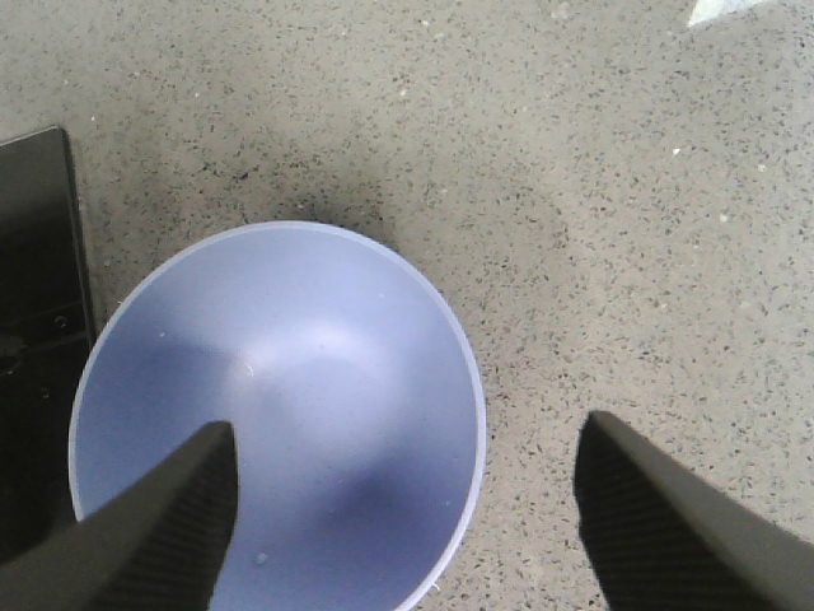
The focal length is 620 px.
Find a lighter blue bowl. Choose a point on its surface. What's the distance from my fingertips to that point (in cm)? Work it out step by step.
Where the fingertips would meet: pixel (415, 461), depth ≈ 11.7 cm
Lighter blue bowl: pixel (295, 331), depth ≈ 28.7 cm
Ahead = object depth - fingertip depth = 28.7 - 11.7 = 17.0 cm
Right of the fingertips ≈ -5.4 cm
Down from the fingertips ≈ -1.4 cm
Straight-line distance = sqrt(ahead^2 + right^2 + down^2) = sqrt(17.0^2 + (-5.4)^2 + (-1.4)^2) = 17.9 cm
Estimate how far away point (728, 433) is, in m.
0.26
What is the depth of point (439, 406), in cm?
24.9
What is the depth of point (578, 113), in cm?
30.7
